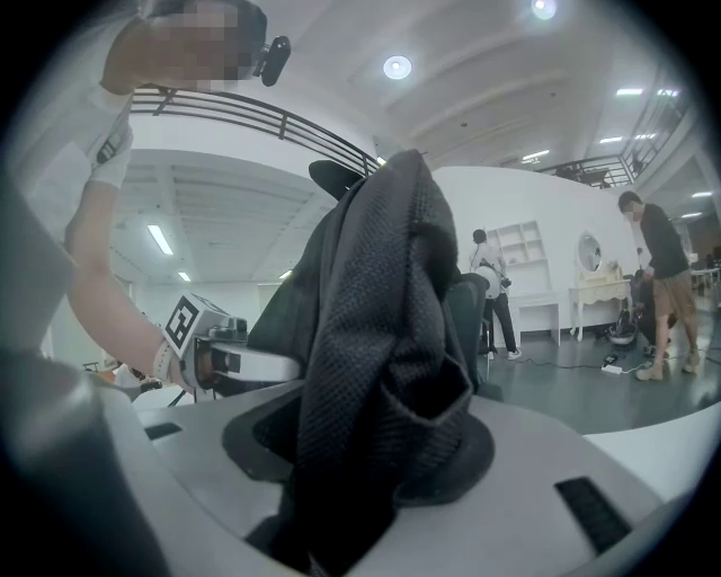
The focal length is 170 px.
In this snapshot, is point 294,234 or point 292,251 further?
point 292,251

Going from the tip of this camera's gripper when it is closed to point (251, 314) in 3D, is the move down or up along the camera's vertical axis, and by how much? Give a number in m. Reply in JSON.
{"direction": "down", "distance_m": 0.794}

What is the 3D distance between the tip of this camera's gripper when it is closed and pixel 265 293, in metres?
6.459

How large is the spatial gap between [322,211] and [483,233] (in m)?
2.196

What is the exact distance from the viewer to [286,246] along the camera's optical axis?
3.463 metres

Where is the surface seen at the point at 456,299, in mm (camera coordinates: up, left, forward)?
(-37, -398, 651)

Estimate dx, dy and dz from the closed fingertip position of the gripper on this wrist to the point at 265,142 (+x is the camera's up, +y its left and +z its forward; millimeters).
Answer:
(1577, 980, 1173)

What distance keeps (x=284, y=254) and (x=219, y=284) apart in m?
2.909

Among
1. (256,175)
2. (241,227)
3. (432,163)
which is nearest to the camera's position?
(256,175)

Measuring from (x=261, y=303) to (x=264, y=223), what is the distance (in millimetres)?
3894

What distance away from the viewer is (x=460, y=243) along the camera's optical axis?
9.104 feet

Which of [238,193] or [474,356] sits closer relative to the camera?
[474,356]

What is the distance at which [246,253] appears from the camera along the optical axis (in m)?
3.386

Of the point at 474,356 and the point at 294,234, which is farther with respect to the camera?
the point at 294,234

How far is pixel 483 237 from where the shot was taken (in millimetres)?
1644

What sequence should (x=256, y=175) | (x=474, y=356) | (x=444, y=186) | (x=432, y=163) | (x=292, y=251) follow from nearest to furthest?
(x=474, y=356), (x=256, y=175), (x=444, y=186), (x=292, y=251), (x=432, y=163)

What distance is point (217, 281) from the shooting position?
179.40 inches

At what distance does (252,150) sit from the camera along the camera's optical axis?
1.176 m

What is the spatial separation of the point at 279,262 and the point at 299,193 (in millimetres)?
2824

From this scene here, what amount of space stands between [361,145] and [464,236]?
2.524m

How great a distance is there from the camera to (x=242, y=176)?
1.411 m

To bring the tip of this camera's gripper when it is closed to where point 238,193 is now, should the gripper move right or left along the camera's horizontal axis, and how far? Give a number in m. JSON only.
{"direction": "left", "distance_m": 1.499}

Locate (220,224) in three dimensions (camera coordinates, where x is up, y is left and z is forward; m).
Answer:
(1.036, 2.227, 2.133)

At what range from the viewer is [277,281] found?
5957 mm

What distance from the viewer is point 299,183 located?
5.260ft

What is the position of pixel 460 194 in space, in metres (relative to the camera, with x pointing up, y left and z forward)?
(1.812, -1.870, 2.691)

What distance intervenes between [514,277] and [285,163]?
342.7 centimetres
